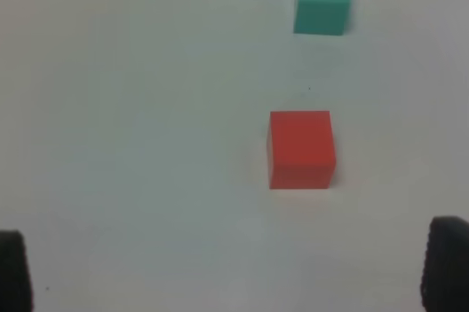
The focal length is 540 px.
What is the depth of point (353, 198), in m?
0.380
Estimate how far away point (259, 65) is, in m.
0.447
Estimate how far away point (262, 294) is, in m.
0.342
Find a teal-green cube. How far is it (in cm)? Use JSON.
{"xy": [322, 3], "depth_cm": 43.0}
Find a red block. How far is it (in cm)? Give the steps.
Position in the image: (301, 151)
Endpoints: (301, 111), (301, 188)
Span in pixels = 188 - 111 = 77 px
Real span ≈ 5.4 cm
Distance = focal length × real span / span in pixels = 540 × 5.4 / 77 = 37.9 cm
